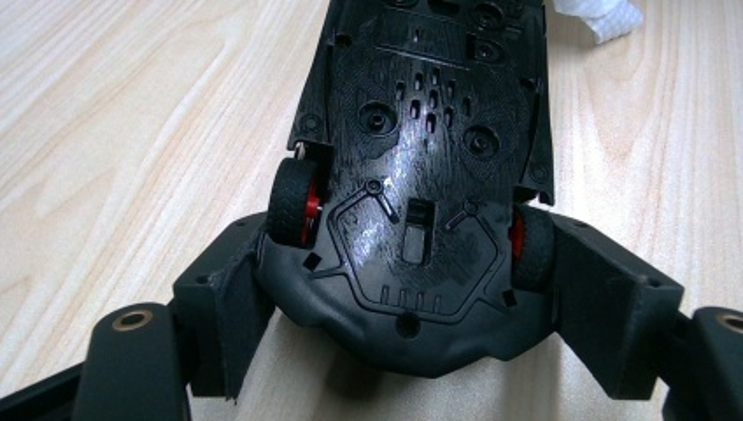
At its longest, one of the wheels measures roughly 2 centimeters.
